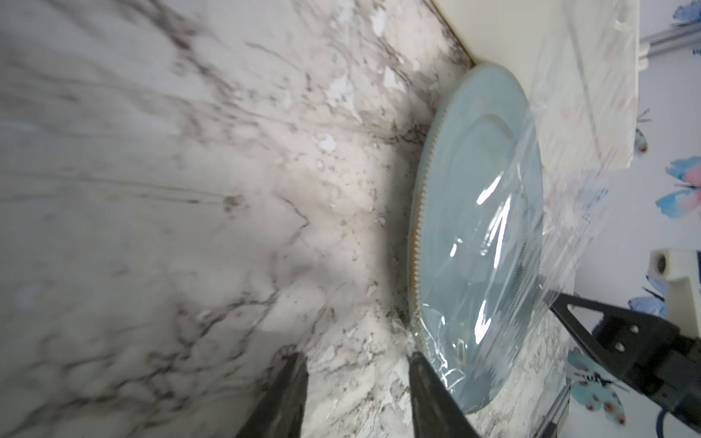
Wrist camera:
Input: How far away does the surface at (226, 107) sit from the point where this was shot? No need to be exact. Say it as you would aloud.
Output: Seventy-seven millimetres.
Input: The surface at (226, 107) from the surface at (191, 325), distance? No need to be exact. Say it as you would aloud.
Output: Sixty-three millimetres.
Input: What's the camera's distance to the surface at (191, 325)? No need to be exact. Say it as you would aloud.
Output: Seventy-three millimetres.
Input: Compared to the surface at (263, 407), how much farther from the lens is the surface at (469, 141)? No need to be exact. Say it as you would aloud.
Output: Seventy-nine millimetres.
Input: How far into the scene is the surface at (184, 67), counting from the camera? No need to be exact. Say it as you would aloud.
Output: Sixty-nine millimetres.
